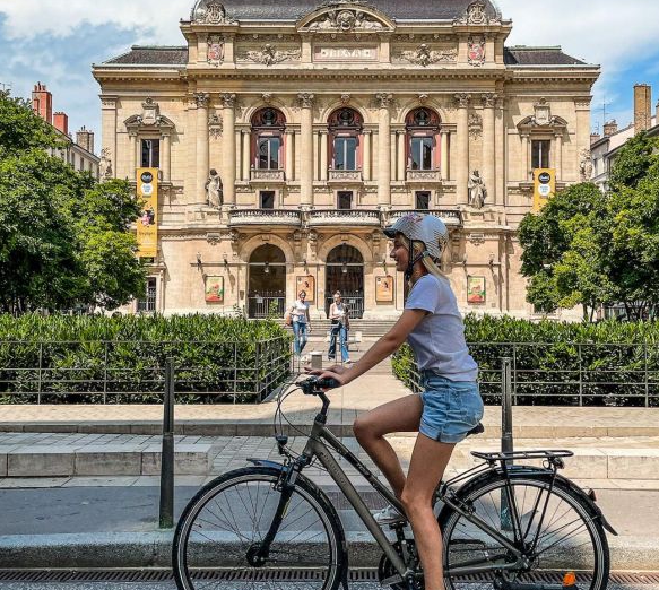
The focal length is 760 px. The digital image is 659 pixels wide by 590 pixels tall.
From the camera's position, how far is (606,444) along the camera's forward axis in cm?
1054

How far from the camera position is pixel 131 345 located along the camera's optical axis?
45.3 ft

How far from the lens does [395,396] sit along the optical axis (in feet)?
50.7

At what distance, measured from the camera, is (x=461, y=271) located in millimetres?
53580

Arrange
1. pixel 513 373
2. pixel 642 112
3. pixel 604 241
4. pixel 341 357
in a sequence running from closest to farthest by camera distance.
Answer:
1. pixel 513 373
2. pixel 341 357
3. pixel 604 241
4. pixel 642 112

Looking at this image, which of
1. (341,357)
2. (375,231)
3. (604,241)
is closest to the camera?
(341,357)

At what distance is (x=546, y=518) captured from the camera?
4486mm

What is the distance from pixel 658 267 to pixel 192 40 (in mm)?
37634

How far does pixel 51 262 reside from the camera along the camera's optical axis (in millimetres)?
28175

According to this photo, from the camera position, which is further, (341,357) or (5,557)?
(341,357)

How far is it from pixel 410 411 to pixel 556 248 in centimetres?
4384

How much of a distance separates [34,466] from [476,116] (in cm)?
5088

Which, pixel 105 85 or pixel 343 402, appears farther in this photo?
pixel 105 85

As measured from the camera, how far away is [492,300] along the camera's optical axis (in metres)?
53.5

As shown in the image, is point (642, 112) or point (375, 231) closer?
point (375, 231)

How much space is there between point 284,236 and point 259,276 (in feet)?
11.1

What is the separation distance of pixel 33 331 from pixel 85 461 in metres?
6.70

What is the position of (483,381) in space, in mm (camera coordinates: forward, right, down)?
(13559, 2744, 1543)

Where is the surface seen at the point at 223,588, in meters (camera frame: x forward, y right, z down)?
(4.65, -0.65, 1.78)

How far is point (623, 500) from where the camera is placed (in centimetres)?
759

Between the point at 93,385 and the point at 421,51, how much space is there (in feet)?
152

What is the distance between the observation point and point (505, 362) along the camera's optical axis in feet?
21.7

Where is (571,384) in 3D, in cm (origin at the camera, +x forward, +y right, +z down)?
(1385, 442, 164)
